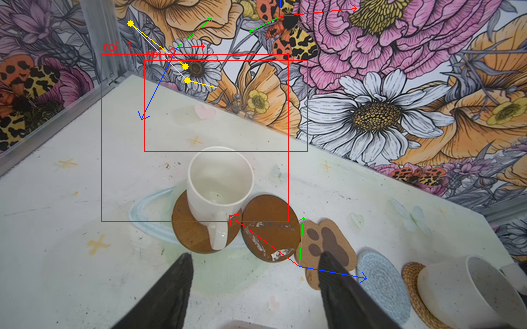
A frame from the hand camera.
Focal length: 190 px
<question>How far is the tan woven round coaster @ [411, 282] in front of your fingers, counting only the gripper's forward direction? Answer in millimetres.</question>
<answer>about 153 mm</answer>
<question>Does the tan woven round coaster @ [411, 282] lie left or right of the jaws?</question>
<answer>right</answer>
